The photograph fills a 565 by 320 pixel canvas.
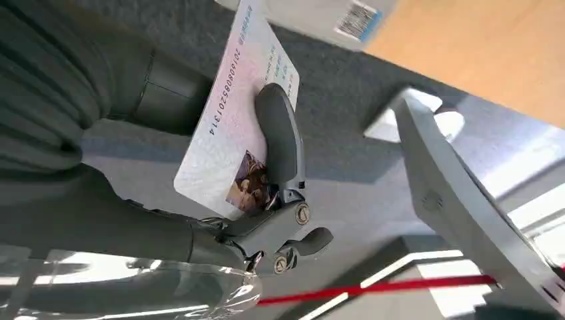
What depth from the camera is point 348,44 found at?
8.18 inches

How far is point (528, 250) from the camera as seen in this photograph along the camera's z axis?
102.6cm

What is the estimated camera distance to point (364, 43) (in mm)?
210

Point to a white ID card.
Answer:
(243, 113)
